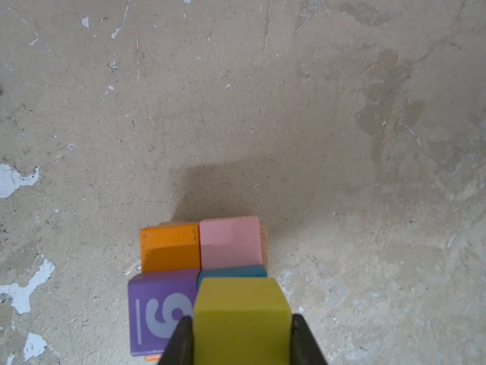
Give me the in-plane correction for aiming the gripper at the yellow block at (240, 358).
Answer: 2 mm right; 0 mm down.
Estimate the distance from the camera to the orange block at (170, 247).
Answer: 137 mm.
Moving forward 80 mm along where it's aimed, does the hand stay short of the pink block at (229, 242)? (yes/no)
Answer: No.
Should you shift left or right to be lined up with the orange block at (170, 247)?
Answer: Left.
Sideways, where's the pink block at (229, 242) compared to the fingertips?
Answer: 2 mm left.
